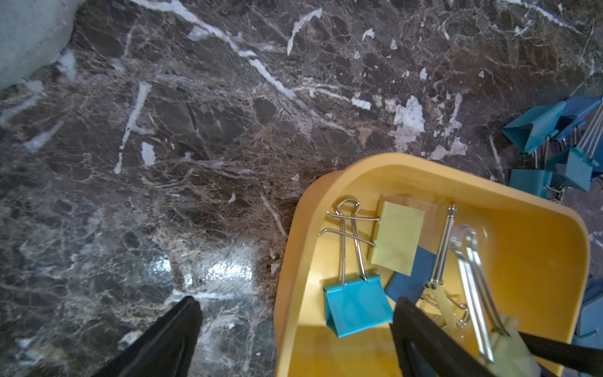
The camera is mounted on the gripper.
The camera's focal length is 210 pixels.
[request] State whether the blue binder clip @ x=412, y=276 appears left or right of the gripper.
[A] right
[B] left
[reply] [A] right
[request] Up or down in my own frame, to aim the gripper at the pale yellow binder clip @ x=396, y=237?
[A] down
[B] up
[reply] [A] down
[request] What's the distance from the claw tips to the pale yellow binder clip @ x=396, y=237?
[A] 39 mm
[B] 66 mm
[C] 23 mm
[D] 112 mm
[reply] [D] 112 mm
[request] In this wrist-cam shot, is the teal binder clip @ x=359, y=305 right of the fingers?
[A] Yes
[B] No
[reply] [A] Yes
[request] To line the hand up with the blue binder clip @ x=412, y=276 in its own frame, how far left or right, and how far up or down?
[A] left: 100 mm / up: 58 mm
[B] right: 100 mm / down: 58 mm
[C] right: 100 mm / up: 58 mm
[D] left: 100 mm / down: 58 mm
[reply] [B] right: 100 mm / down: 58 mm
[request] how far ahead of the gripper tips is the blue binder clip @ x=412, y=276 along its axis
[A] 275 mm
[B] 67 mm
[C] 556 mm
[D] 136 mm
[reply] [B] 67 mm
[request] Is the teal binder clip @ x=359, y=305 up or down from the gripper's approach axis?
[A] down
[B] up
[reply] [A] down
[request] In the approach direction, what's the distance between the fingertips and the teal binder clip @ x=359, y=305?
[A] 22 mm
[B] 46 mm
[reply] [B] 46 mm
